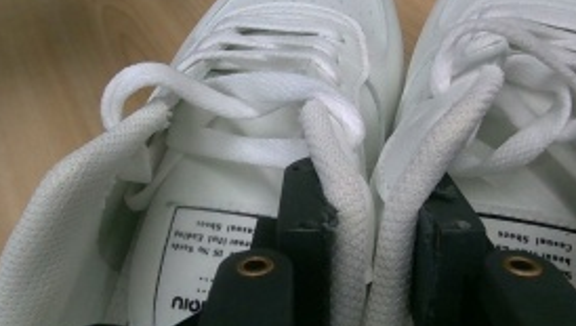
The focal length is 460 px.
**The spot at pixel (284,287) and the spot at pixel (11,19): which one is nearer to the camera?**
The spot at pixel (284,287)

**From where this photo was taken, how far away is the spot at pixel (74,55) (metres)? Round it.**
~0.33 m

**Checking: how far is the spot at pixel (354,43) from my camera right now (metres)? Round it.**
~0.17 m

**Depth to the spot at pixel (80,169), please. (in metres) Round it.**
~0.10 m

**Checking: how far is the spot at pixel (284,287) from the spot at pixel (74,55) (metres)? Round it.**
~0.32 m

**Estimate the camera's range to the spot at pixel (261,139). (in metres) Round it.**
~0.14 m

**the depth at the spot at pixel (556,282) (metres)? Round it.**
~0.06 m

